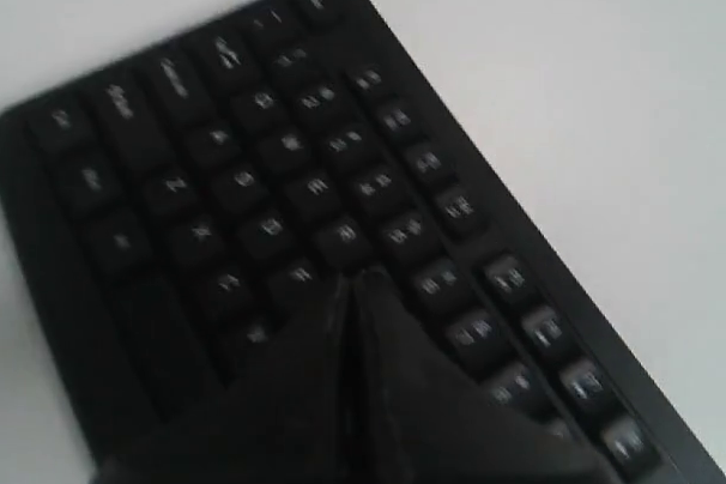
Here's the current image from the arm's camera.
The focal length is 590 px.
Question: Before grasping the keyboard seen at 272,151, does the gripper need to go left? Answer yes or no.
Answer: Yes.

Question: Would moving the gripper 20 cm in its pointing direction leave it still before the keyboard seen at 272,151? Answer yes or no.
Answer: No.

